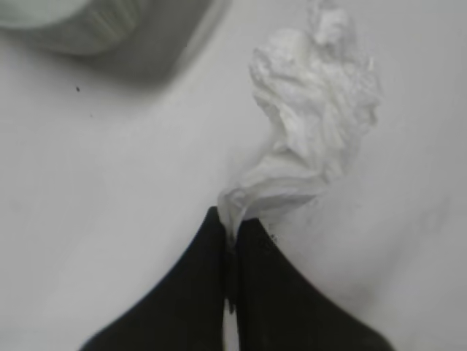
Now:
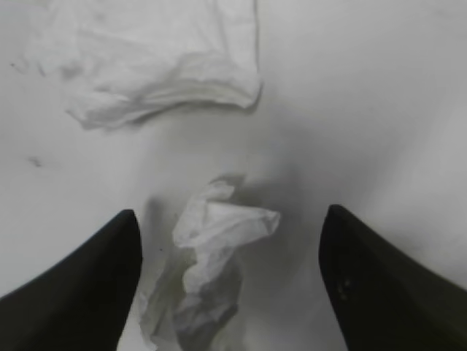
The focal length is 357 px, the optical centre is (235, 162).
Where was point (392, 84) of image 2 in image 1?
[13, 242]
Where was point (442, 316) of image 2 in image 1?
on the gripper
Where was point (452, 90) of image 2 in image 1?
[43, 246]
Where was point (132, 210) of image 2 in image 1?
on the gripper
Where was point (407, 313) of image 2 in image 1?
on the gripper
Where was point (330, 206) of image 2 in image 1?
on the gripper
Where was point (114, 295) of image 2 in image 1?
on the gripper
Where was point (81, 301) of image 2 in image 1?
on the gripper
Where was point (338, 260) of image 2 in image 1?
on the gripper
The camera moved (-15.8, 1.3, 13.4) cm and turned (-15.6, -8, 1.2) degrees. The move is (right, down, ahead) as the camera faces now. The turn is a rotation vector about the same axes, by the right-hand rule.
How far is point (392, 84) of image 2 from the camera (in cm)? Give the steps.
In image 1: (13, 242)
Lens distortion: small
With the camera's turn undone = (13, 242) rotated by (15.6, 8, -1.2) degrees = (82, 145)
Shift in x = 82 - 392 = -310 px
Pixels from centre = 82 - 235 = -153 px
Depth = (focal length * move right - pixels from centre * move ahead) / shift = (357 * (-15.8) - (-153) * 13.4) / (-310) = (-5640.6 - (-2050.2)) / (-310) = -3590.4 / (-310) = 11.6 cm
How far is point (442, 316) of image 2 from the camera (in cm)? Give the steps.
In image 1: it moves with the camera, so can't triangulate
Depth: about 6.3 cm
